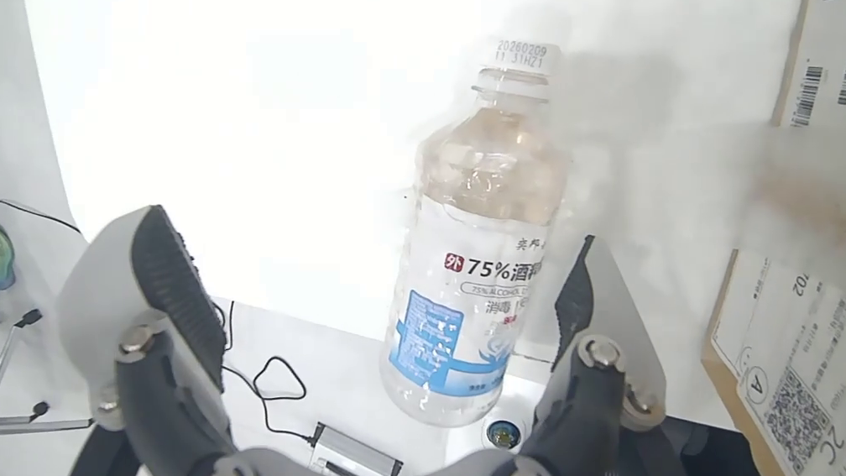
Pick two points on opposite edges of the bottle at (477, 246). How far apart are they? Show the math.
Real size ≈ 16.9 cm
Endpoints: (445, 426), (514, 40)
Size in pixels = √((514 - 445)² + (426 - 40)²) = 392 px
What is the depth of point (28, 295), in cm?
149.6
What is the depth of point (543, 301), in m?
0.23
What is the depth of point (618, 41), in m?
0.17
